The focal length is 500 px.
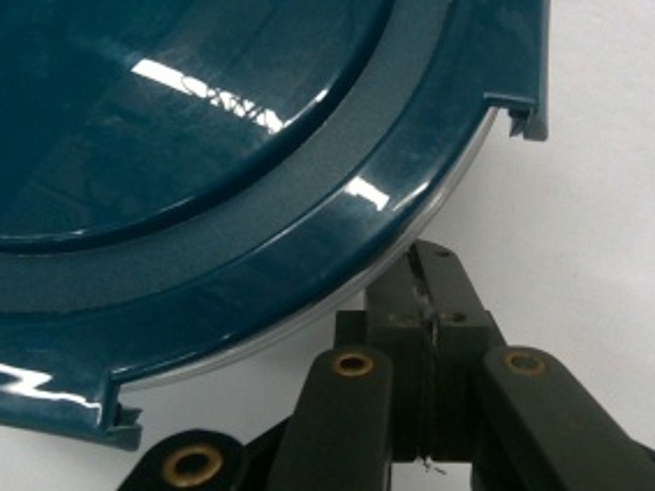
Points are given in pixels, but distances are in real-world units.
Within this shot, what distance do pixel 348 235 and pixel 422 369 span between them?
0.024 meters

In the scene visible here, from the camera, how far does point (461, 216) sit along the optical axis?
0.162m

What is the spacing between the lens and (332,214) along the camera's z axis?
76 millimetres

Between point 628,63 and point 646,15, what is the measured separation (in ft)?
0.066

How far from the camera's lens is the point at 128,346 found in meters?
0.077

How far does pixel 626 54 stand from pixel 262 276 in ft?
0.526

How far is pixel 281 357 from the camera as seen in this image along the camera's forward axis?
15.9cm

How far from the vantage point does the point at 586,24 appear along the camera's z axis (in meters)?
0.170

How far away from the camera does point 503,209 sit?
0.526ft

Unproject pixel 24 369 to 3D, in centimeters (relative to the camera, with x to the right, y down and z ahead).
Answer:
(-4.6, 1.9, 7.9)

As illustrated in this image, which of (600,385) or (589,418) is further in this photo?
(600,385)

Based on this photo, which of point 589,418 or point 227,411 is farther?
point 227,411

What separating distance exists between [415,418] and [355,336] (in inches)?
0.68

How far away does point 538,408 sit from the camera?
0.200 ft

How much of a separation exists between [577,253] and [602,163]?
3.2 cm

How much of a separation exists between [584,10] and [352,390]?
0.170 meters

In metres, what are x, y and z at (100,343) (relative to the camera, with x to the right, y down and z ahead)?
(-0.034, 0.015, 0.078)

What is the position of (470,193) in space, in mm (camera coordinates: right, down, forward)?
(47, -17, 163)

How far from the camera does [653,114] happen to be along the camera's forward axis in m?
0.161

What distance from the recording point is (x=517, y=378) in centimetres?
6.7
